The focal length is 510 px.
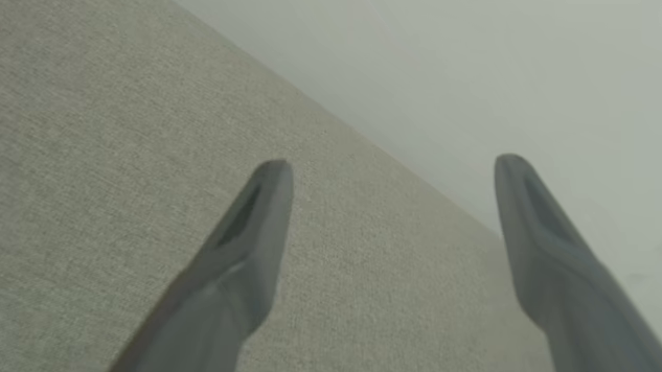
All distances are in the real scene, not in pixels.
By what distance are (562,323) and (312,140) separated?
1.132ft

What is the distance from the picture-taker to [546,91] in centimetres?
63.9

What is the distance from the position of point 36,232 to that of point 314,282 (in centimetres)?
14.0

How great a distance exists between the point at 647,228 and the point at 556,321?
88.7 cm

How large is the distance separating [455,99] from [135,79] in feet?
1.428

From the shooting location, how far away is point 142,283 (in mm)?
237

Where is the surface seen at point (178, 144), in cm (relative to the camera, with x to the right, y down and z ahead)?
(-8.4, -2.4, 30.2)

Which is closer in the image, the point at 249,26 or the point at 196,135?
the point at 196,135

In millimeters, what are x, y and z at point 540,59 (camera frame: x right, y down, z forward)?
(263, -161, 611)

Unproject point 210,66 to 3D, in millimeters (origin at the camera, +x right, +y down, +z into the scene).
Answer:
(-86, -87, 382)

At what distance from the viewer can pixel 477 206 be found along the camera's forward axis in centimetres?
76.7

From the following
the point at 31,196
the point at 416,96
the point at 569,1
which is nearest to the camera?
the point at 31,196

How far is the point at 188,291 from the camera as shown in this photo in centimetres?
8.1

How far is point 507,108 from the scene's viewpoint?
2.155 feet

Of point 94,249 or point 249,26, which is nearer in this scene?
point 94,249

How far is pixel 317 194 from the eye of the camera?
362 mm

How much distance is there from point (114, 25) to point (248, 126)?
0.102 meters

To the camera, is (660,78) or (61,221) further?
(660,78)

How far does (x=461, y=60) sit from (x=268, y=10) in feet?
0.778

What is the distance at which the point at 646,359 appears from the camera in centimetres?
5.9

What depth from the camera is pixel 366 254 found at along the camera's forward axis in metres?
0.357

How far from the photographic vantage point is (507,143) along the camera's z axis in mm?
690

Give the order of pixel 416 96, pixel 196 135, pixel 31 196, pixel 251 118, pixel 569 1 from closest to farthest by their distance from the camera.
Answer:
pixel 31 196 < pixel 196 135 < pixel 251 118 < pixel 569 1 < pixel 416 96
